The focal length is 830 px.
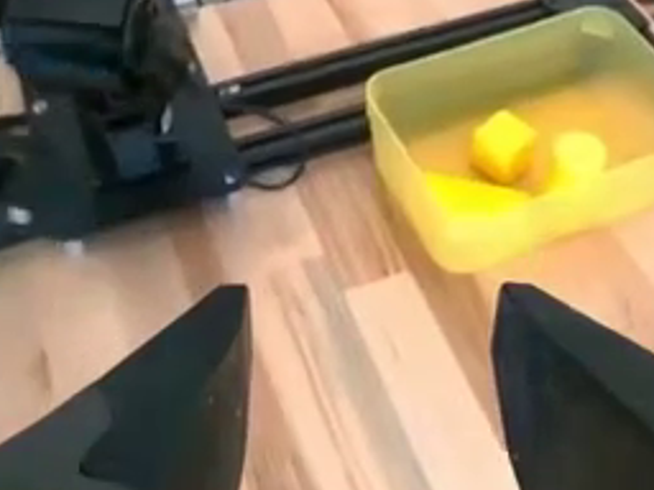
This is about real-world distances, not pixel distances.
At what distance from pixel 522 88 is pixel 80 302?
328mm

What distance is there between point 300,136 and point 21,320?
0.209 m

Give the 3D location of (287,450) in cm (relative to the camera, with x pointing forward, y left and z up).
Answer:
(44.3, 2.1, -10.6)

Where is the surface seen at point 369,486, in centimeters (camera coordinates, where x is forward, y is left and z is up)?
(43.3, -2.1, -12.1)

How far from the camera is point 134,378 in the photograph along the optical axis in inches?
3.09

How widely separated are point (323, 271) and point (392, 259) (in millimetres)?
43

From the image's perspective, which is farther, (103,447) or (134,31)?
(134,31)

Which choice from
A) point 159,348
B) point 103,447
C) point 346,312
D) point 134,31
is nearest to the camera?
point 103,447

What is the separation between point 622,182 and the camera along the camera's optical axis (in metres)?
0.489

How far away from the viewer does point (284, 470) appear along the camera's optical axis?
17.25 inches

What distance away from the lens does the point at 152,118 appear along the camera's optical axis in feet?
1.595

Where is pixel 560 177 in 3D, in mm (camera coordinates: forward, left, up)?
(487, -135, 40)

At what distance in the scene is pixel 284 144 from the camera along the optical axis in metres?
0.551

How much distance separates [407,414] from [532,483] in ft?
1.196

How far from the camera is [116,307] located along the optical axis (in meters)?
0.494

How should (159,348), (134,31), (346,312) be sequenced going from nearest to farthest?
(159,348) < (134,31) < (346,312)

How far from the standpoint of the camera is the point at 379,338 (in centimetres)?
48.1

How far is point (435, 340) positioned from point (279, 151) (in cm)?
16.3

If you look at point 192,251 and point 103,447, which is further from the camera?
point 192,251

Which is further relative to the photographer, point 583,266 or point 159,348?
point 583,266

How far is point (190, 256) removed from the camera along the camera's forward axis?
51.4cm

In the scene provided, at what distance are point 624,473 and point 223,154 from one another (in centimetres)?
46.2

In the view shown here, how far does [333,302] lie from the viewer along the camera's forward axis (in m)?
0.494
